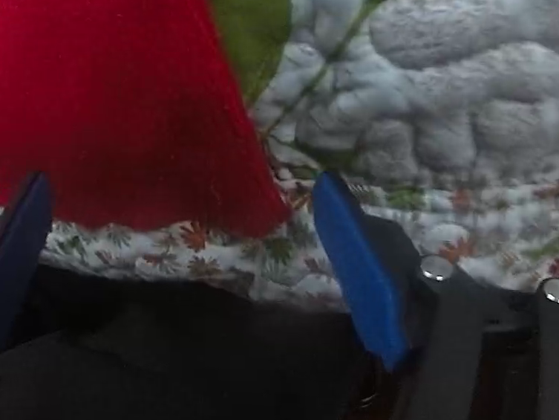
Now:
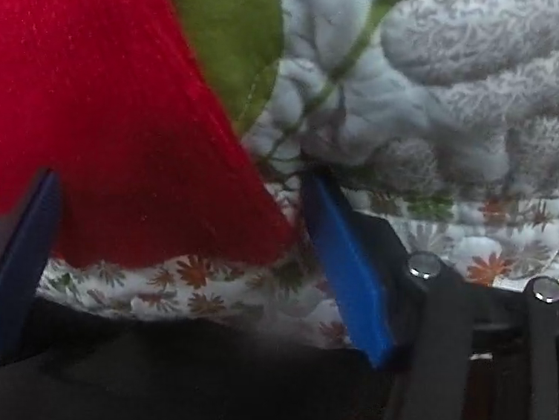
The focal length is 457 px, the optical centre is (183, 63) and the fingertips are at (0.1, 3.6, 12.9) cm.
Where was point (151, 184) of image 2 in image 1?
[171, 145]
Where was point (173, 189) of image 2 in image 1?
[189, 150]
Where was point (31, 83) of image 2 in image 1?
[78, 51]
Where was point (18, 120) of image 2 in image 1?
[60, 83]
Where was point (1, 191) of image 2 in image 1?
[29, 154]
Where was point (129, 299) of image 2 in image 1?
[134, 260]
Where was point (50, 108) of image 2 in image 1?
[92, 73]
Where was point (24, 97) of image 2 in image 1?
[70, 63]
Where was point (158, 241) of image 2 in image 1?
[168, 203]
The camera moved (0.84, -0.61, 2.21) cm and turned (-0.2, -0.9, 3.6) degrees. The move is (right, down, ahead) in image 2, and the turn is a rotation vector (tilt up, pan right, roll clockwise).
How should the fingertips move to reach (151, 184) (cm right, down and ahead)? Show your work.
Same point in image 1: (171, 145)
Lens distortion: small
Corrected for the turn = (171, 145) rotated by (0.2, 0.9, -3.6) degrees = (183, 144)
Disparity in y = 144 − 184 = -40 px
Pixels from centre = 144 − 63 = 81 px
Depth = (focal length × move down − pixels from centre × move ahead) / disparity = (457 × (-0.61) − 81 × 2.21) / (-40) = (-278.77 − 179.01) / (-40) = -457.78 / (-40) = 11.4 cm
Right of the camera = (x − centre x) × depth / focal length = (151 − 183) × 11.4 / 457 = -0.8 cm
Down from the camera = (y − centre y) × depth / focal length = (184 − 63) × 11.4 / 457 = 3.0 cm
Offset = (right, down, depth) − fingertips = (-0.8, 3.0, 11.4) − (0.1, 3.6, 12.9) = (-0.9, -0.6, -1.5) cm
Between the fingers? yes
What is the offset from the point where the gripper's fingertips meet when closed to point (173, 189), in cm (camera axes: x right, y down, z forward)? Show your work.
Same point in image 1: (189, 150)
Lens distortion: small
Corrected for the turn = (189, 150) rotated by (0.2, 0.9, -3.6) degrees = (202, 148)
Disparity in y = 148 − 189 = -41 px
Pixels from centre = 148 − 63 = 85 px
Depth = (focal length × move down − pixels from centre × move ahead) / disparity = (457 × (-0.61) − 85 × 2.21) / (-41) = (-278.77 − 187.85) / (-41) = -466.62 / (-41) = 11.4 cm
Right of the camera = (x − centre x) × depth / focal length = (173 − 183) × 11.4 / 457 = -0.2 cm
Down from the camera = (y − centre y) × depth / focal length = (189 − 63) × 11.4 / 457 = 3.1 cm
Offset = (right, down, depth) − fingertips = (-0.2, 3.1, 11.4) − (0.1, 3.6, 12.9) = (-0.3, -0.5, -1.5) cm
Between the fingers? yes
